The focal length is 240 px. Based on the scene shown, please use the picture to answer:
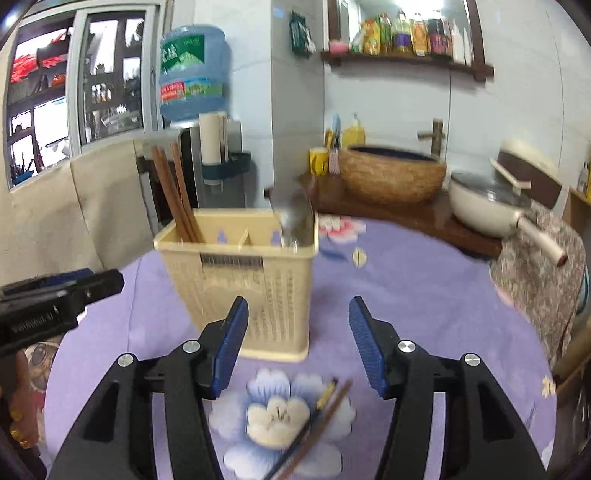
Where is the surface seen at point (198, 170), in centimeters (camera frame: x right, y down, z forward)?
(-33.1, -23.6, 73.6)

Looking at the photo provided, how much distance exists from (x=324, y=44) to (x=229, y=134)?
662 millimetres

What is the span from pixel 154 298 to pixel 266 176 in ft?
2.167

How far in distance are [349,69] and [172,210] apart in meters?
1.062

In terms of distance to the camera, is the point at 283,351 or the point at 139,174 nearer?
the point at 283,351

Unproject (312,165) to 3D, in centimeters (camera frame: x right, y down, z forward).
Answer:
(7.5, -32.2, 99.0)

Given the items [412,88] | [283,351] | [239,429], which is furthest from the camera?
[412,88]

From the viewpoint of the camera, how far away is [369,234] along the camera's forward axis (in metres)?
0.503

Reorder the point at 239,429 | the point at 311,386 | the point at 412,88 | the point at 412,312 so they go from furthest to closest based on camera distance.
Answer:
the point at 412,88, the point at 412,312, the point at 311,386, the point at 239,429

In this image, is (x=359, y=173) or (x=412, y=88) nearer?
(x=359, y=173)

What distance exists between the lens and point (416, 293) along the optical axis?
1.076ft

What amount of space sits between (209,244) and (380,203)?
568mm

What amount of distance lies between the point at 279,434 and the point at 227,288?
0.500 ft

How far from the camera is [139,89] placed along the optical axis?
726 millimetres

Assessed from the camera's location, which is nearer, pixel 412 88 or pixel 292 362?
pixel 292 362

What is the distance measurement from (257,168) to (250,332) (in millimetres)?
764

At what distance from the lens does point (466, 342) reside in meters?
0.225

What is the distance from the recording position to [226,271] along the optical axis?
0.604ft

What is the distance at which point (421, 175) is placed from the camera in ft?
1.893

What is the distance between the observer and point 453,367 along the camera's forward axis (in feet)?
0.203

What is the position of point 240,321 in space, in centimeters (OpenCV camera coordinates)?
(-2.5, 3.8, 10.2)

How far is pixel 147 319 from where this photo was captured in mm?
287

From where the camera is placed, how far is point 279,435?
167mm
